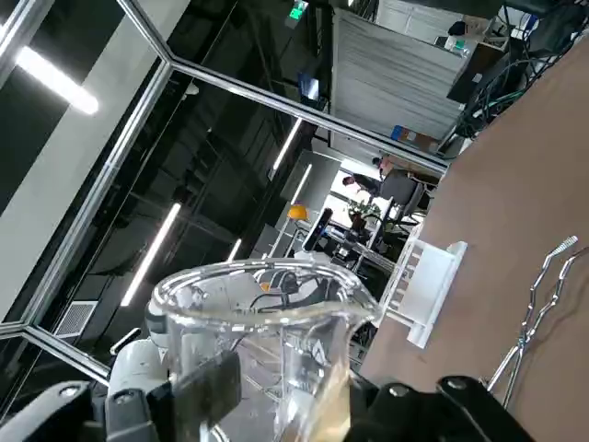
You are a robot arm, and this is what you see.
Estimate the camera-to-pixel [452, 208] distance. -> About 91.6 centimeters
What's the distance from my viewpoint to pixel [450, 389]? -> About 9.6 centimeters
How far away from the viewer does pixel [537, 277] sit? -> About 39.9 centimeters
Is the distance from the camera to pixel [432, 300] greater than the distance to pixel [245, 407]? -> Yes
